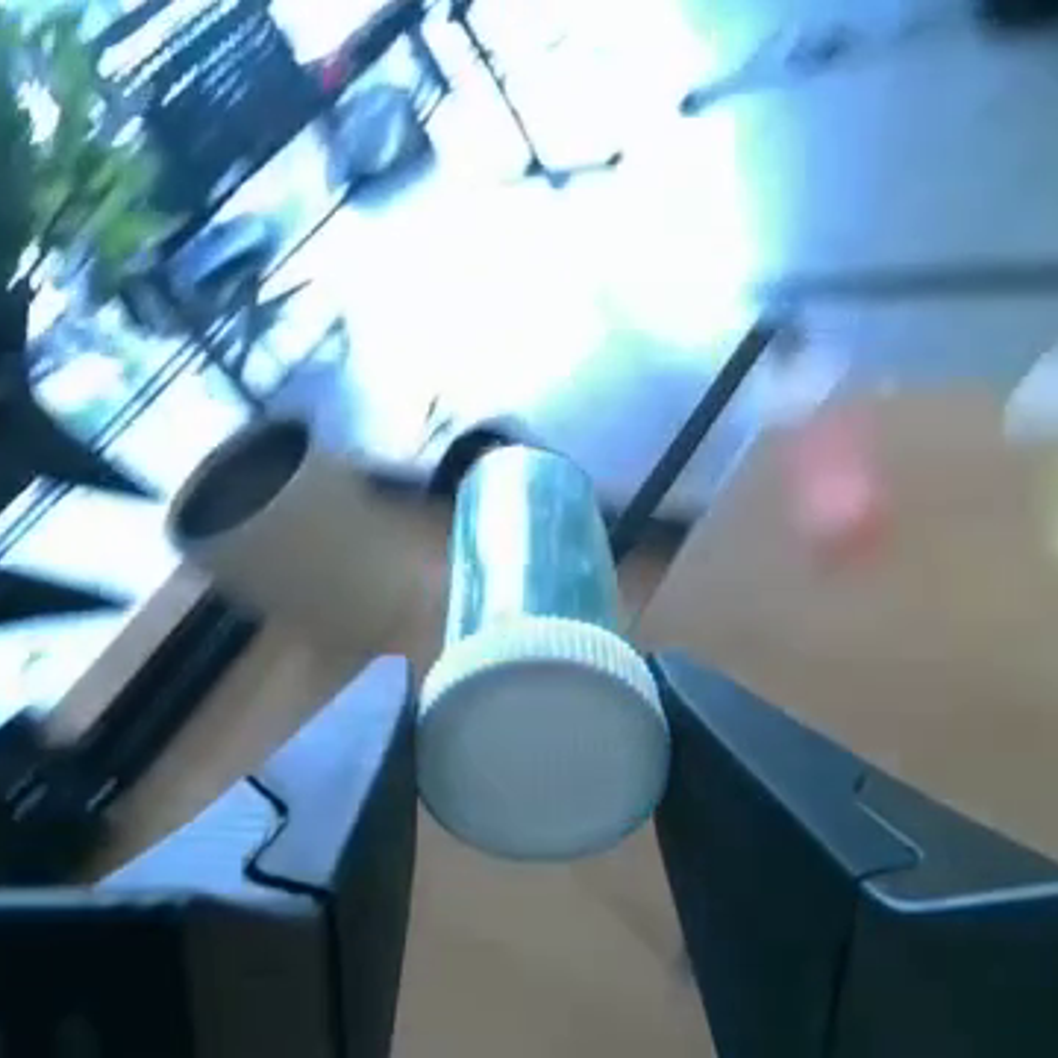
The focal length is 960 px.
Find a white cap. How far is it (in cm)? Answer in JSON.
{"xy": [542, 736], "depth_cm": 9.3}
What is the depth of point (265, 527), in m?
0.582
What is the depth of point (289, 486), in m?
0.593
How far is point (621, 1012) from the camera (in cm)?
40.8
